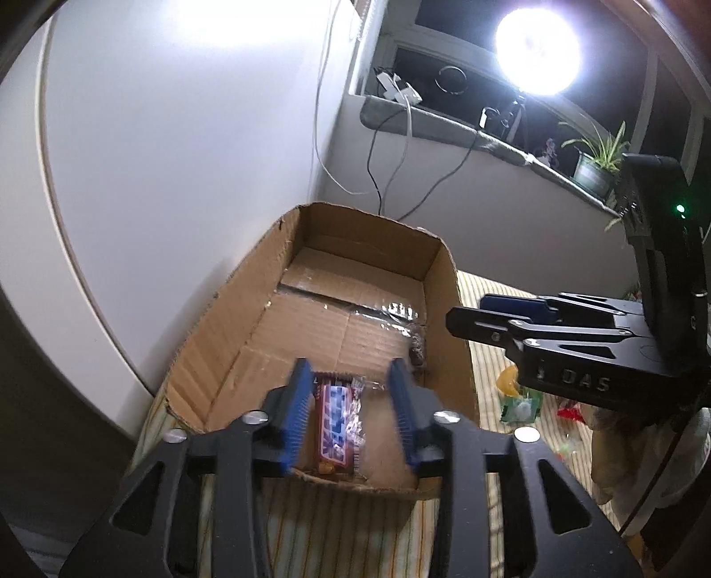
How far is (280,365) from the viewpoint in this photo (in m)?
0.205

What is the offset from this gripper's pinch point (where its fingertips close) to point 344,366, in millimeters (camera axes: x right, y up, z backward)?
(-4, -24, -87)

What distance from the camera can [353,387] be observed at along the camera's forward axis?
0.596 feet

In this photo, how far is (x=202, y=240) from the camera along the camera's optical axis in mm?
204

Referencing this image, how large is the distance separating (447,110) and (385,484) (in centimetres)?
207.0

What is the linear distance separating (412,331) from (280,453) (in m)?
0.209

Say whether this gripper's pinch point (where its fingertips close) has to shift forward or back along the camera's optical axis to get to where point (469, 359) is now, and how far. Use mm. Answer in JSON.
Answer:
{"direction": "forward", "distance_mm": 35}

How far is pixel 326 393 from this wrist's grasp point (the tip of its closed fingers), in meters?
0.054

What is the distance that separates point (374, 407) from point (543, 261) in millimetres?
768

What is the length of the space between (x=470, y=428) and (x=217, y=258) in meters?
0.247

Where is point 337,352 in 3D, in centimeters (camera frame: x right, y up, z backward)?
(-1.1, -4.9, -22.7)

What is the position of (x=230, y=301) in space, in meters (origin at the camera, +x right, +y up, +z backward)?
(-0.087, -0.005, -0.186)

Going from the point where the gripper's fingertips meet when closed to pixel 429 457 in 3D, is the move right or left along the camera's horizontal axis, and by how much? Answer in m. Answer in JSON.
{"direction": "right", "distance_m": 0.024}

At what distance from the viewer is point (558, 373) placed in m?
0.076

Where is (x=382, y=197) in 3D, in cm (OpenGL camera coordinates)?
(8.1, 24.0, -65.0)

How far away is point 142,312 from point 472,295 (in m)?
0.354

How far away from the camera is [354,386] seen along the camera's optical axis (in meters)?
0.184

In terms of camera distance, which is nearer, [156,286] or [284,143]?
[156,286]

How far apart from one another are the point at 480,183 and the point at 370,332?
54.6 cm

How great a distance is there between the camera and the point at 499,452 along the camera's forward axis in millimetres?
64

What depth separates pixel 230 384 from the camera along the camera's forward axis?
18.1 cm

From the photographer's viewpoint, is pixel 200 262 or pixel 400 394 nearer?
pixel 400 394

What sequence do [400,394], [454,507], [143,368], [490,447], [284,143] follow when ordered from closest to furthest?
[454,507], [490,447], [400,394], [143,368], [284,143]

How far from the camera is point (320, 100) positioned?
14.84 inches

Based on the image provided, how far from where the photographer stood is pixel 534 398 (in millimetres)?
214

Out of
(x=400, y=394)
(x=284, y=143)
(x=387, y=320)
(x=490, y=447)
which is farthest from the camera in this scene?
(x=284, y=143)
